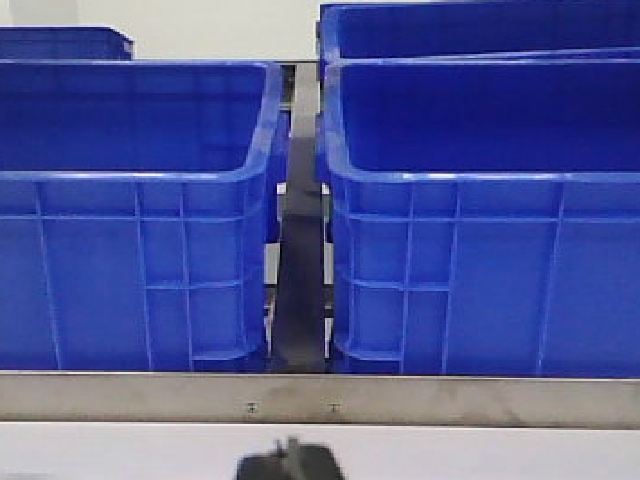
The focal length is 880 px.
Query: Please tell me the depth of the point at column 186, row 435 as seen from the camera.
Result: 58.7 centimeters.
Query: How far apart, point to point, are the point at column 453, row 80 and the point at column 204, row 168?
Result: Around 24.9 centimeters, point to point.
Query: How far apart, point to point, are the point at column 42, row 94 and the point at column 534, row 4?
Result: Straight line: 60.5 centimeters.
Query: Find the depth of the point at column 45, row 362.
Result: The point at column 45, row 362 sits about 60.7 centimeters away.
Query: Say the depth of the point at column 204, row 168.
Result: Its depth is about 86.0 centimeters.
Query: State how much farther from the camera the point at column 473, row 51 is than the point at column 42, row 94.
Result: It's 28.4 centimeters farther away.
Query: Depth estimate for the point at column 534, row 4, please.
Result: Looks like 110.4 centimeters.
